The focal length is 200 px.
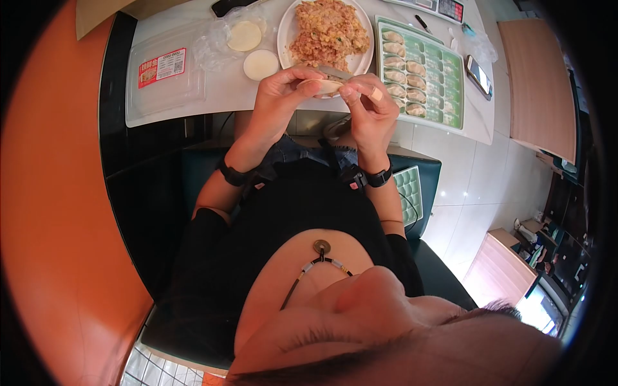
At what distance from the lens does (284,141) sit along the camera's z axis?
645 mm

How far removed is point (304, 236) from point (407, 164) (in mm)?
736

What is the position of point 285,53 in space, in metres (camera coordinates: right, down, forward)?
(-0.031, -0.301, 0.335)

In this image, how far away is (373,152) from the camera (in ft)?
0.960

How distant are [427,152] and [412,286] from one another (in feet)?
4.441

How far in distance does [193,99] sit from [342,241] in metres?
0.432

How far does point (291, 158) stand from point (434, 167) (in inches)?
28.56

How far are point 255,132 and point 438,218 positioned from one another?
1.916m

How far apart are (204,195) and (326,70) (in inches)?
13.90

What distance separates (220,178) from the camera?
1.124 feet

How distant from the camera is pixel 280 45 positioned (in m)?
0.321

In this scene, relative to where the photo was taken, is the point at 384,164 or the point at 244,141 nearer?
the point at 244,141

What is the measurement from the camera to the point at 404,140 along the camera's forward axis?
1.204 metres

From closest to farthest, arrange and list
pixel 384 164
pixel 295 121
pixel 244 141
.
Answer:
pixel 244 141 → pixel 384 164 → pixel 295 121

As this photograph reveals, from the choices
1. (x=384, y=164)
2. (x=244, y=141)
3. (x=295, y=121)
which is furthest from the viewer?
(x=295, y=121)

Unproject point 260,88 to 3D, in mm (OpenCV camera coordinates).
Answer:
(-54, -149, 240)

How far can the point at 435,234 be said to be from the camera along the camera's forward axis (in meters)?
1.616

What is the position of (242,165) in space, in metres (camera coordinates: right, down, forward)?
(-0.095, -0.050, 0.314)

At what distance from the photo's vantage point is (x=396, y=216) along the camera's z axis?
0.398 meters

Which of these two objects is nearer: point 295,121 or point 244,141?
point 244,141

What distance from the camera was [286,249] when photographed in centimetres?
23.5

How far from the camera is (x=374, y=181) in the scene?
34.6 cm
